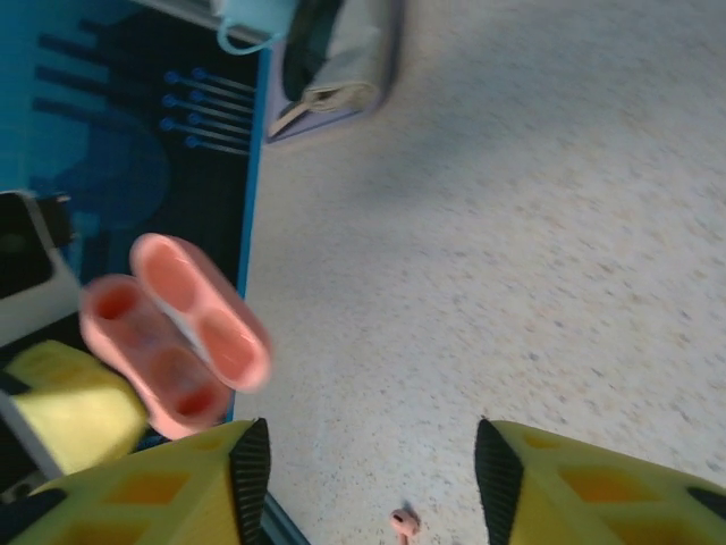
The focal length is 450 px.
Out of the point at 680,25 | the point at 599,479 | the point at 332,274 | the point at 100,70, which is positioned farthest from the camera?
the point at 100,70

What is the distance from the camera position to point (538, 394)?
0.26 metres

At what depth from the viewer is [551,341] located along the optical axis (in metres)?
0.26

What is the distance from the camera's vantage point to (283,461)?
538 mm

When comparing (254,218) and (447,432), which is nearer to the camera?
(447,432)

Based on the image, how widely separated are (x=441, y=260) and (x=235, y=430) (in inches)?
10.73

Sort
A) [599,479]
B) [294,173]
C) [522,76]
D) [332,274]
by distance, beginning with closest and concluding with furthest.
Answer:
[599,479], [522,76], [332,274], [294,173]

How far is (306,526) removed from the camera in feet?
1.56

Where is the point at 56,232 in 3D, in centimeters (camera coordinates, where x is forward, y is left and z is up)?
(19.8, 13.9, 2.0)

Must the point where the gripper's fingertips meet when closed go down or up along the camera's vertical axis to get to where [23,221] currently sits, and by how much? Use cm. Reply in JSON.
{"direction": "up", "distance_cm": 5.7}

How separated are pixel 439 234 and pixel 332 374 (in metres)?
0.20

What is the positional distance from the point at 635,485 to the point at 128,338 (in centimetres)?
13.8

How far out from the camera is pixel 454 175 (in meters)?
0.33

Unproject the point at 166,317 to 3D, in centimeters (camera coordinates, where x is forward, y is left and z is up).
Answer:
(14.8, 6.6, -1.3)

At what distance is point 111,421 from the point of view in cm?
14.0

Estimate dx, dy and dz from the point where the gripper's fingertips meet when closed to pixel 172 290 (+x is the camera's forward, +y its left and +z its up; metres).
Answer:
(0.055, 0.065, 0.030)

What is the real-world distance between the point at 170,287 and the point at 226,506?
9.5 cm

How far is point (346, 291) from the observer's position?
0.45 metres

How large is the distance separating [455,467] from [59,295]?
26.2 cm

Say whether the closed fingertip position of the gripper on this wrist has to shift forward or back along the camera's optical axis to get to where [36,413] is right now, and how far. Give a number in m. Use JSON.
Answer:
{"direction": "forward", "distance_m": 0.046}

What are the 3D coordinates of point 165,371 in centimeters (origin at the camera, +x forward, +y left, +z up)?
(14.1, 6.3, -3.0)

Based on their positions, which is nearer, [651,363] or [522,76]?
[651,363]

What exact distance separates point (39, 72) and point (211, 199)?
28.0 centimetres

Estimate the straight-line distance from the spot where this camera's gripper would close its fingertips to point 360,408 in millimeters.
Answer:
331

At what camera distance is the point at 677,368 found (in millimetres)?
202

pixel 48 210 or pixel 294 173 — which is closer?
pixel 48 210

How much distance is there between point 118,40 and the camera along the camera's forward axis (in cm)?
65.2
